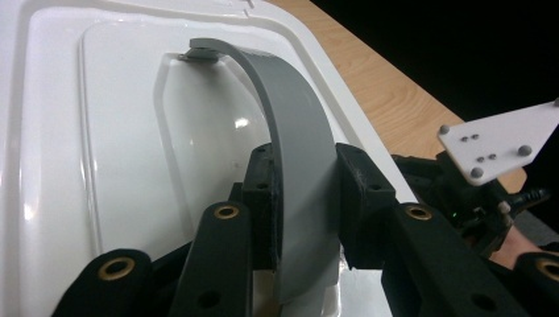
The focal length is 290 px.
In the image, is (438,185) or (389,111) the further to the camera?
(389,111)

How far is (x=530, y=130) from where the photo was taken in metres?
0.194

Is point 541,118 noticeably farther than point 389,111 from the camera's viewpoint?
No

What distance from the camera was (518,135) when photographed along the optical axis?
194 mm

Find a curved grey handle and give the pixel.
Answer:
[297,132]

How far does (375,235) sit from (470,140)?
0.553 ft

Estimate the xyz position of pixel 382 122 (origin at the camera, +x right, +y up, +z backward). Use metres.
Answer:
(0.162, 0.057, -0.447)

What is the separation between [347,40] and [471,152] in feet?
1.535

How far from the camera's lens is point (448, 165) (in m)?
0.235

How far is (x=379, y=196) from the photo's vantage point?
0.073 m

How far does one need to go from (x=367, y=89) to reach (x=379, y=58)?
0.434ft

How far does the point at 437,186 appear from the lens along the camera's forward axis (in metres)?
0.241

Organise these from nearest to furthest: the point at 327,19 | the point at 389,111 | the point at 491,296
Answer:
the point at 491,296 < the point at 389,111 < the point at 327,19

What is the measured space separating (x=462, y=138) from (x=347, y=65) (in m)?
0.361

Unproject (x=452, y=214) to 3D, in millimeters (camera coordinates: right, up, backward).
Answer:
(138, -44, -226)

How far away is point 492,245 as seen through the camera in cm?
20.8

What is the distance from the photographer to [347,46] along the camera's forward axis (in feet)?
1.885

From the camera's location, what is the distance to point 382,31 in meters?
0.755
